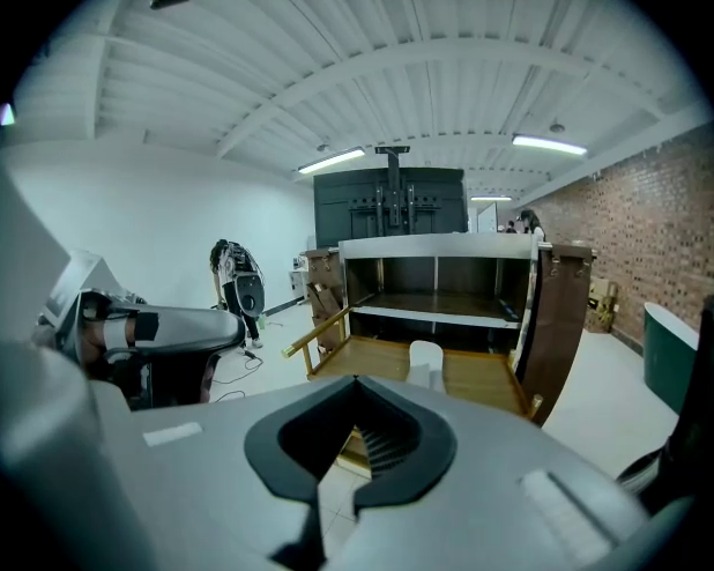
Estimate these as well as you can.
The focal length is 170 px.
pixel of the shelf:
(439, 301)
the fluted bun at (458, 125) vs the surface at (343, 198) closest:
not found
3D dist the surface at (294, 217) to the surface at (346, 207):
9 ft
